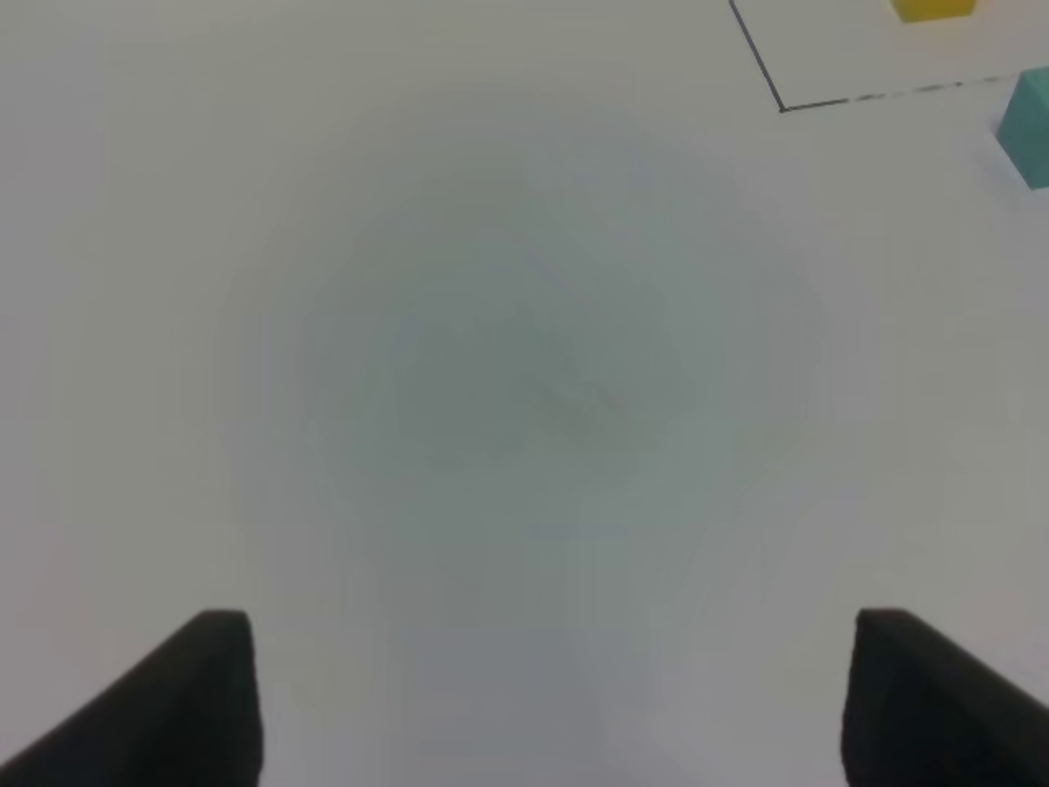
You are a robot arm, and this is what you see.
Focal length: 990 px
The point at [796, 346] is 0.0 cm above the table.
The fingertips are 22.2 cm off the table.
